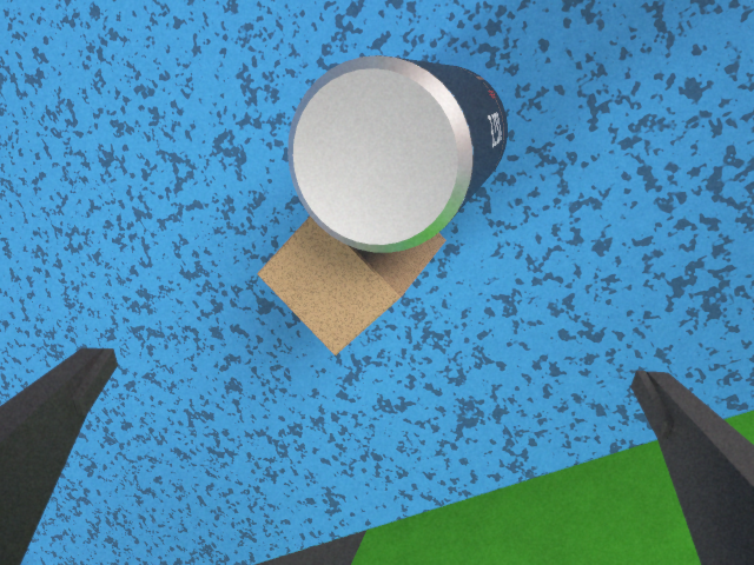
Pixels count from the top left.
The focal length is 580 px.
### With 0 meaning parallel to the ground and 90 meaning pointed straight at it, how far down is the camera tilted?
64°

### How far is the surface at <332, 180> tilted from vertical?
90°

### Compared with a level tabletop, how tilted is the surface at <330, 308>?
0°

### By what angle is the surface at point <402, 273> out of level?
90°

